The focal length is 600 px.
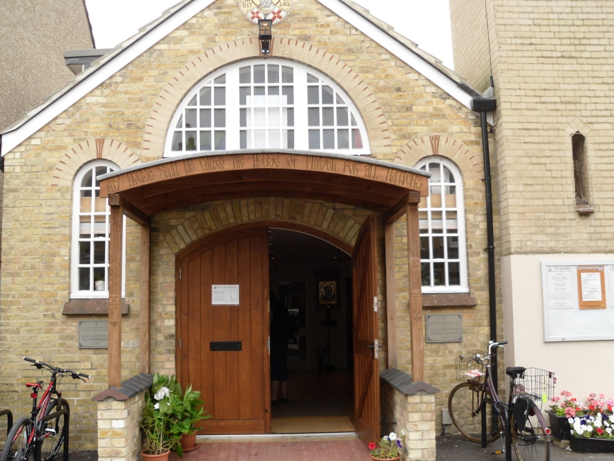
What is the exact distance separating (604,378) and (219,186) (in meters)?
5.56

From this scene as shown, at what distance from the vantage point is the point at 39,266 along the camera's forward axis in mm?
7876

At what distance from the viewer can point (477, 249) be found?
26.7ft

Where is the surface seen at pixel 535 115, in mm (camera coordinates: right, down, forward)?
(3121, -1572, 8158)

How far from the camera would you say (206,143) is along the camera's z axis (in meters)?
8.24

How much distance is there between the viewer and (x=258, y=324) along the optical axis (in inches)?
316

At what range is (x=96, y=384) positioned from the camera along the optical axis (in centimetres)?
775

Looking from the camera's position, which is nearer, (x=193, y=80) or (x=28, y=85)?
(x=193, y=80)

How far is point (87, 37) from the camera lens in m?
14.7

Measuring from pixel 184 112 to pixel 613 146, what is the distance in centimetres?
591

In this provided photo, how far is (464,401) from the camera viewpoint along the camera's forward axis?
798cm

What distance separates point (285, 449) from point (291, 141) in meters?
4.04

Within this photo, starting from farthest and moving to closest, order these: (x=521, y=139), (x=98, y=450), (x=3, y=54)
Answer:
(x=3, y=54) → (x=521, y=139) → (x=98, y=450)

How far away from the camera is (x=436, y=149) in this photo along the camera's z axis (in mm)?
8194

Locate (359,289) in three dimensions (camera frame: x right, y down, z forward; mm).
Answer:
(698, 780, 7902)

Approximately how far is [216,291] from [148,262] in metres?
1.00

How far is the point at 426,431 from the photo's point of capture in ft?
20.7

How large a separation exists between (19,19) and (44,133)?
16.0 ft

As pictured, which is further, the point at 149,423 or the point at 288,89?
the point at 288,89

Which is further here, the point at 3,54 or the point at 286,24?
the point at 3,54

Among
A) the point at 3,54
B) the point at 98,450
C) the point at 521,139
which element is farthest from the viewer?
the point at 3,54

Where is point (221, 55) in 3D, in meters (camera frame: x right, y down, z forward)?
(-1.19, -2.42, 8.23)

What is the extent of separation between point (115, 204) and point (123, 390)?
2.00m
